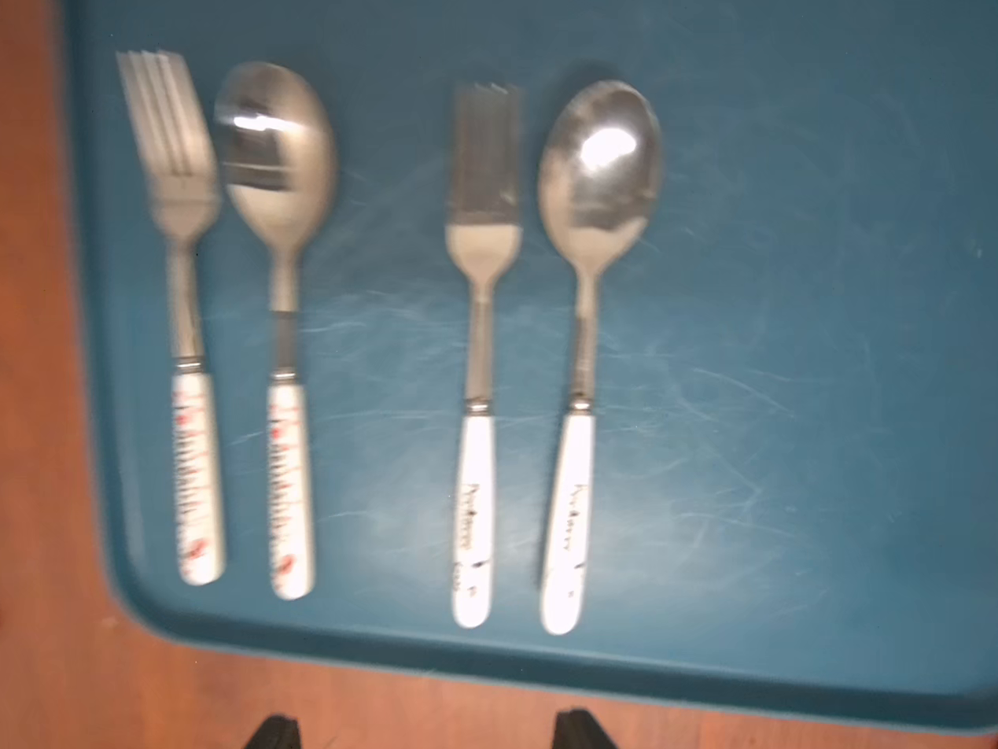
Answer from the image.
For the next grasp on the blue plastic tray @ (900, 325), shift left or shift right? right
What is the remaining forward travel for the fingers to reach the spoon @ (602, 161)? 0.122m
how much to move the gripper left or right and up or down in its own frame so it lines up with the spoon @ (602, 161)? right: 0.053m / up: 0.081m
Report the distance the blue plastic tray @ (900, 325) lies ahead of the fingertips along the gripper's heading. 0.112m
